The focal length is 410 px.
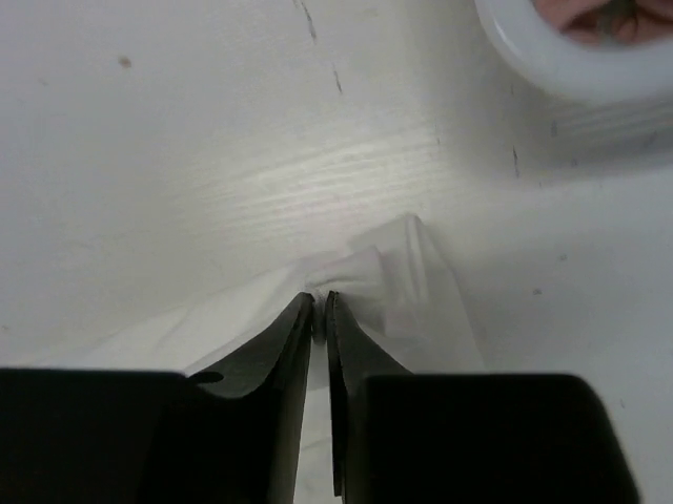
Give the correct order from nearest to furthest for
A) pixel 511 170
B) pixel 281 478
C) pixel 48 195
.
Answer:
pixel 281 478, pixel 511 170, pixel 48 195

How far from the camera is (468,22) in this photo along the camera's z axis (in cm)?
21.1

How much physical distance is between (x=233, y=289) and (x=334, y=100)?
12.1cm

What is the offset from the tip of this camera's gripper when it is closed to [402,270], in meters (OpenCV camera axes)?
(0.041, -0.010, 0.071)

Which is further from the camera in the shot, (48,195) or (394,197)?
(48,195)

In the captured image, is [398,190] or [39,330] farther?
[39,330]

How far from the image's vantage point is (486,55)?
0.211 metres

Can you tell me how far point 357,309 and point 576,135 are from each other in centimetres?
14.4

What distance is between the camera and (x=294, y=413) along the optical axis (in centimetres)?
12.4

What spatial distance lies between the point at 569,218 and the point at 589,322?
0.182 ft

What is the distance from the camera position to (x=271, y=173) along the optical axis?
0.232m

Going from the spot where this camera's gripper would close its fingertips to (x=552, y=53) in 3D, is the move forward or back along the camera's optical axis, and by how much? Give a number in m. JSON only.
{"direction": "back", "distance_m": 0.037}

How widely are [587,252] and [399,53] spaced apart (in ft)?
0.471

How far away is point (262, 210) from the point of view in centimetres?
23.5

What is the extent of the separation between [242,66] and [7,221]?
0.589 feet

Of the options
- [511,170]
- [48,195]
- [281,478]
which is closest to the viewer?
[281,478]

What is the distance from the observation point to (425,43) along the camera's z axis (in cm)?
21.5

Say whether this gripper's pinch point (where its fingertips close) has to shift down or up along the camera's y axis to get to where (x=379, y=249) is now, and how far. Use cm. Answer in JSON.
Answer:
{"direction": "up", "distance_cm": 2.1}

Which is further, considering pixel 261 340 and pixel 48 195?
pixel 48 195

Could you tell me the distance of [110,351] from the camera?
255 millimetres

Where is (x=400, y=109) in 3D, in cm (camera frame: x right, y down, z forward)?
(3.4, -8.0, 21.9)

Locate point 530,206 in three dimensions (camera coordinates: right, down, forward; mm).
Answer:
(101, -27, 214)

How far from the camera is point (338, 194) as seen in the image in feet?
0.747

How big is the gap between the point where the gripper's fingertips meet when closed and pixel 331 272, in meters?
0.078

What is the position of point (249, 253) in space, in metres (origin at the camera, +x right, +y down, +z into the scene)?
(-0.050, -0.003, 0.238)

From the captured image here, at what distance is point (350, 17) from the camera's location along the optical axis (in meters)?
0.220

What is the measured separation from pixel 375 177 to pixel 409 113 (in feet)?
0.125
